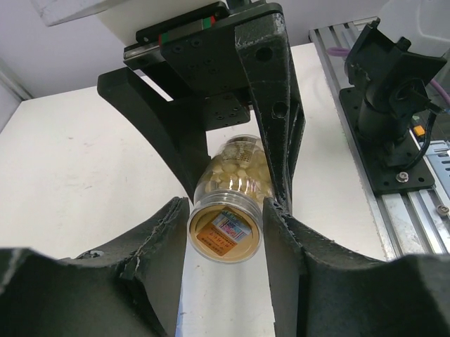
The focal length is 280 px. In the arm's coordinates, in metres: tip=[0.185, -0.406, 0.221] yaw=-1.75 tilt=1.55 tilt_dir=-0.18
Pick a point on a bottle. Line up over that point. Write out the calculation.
Bottle: pixel (235, 184)
Going straight down, the gripper lands at: (225, 204)
Gap right in the image ≈ 0.006 m
Gap up in the image ≈ 0.013 m
Image right, in the arm's axes = (cos(yaw), sin(yaw)) = (cos(-1.75), sin(-1.75)) = (-0.178, -0.984)
Image up, in the arm's axes = (-sin(yaw), cos(yaw)) = (0.984, -0.178)
Move = gap right × image right + gap up × image up = 0.006 × (-0.178, -0.984) + 0.013 × (0.984, -0.178) = (0.012, -0.008) m
Goal = tip + move = (0.185, -0.406) + (0.012, -0.008) = (0.197, -0.414) m
Distance to move = √(0.012² + (-0.008)²) = 0.014 m
Lined up before moving (within 0.02 m)? 0.014 < 0.02, so yes
